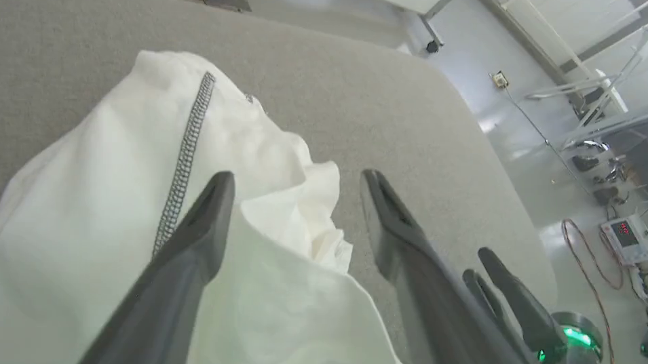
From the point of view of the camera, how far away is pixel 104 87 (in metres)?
0.201

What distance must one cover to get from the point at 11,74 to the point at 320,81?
0.275 m

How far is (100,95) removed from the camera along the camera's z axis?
0.197 m

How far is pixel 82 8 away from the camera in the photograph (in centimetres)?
21.3

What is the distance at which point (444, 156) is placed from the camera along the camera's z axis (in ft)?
1.620

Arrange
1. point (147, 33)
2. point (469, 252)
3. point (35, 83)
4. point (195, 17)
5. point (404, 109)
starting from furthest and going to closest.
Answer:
point (404, 109) > point (469, 252) > point (195, 17) > point (147, 33) > point (35, 83)

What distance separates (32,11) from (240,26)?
0.583 ft

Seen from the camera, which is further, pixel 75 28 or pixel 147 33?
pixel 147 33

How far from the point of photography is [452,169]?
0.492 meters

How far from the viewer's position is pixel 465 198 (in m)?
0.478

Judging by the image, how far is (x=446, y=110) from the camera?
58.1 centimetres

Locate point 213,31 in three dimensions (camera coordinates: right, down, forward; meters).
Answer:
(-0.103, -0.141, 0.291)

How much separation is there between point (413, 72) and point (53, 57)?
1.698ft

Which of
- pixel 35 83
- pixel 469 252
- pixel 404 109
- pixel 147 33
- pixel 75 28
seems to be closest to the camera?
pixel 35 83

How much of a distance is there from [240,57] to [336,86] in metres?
0.128

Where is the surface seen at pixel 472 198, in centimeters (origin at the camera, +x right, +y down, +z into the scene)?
(20.3, 2.2, 48.8)

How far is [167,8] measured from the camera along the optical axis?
0.267 m

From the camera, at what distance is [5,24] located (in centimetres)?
17.4

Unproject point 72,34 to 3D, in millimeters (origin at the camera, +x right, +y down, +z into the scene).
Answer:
(-171, -101, 200)

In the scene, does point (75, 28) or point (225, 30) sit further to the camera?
point (225, 30)

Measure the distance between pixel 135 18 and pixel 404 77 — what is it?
40.9 cm

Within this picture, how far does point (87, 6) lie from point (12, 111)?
0.352ft

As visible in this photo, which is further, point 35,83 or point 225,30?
point 225,30
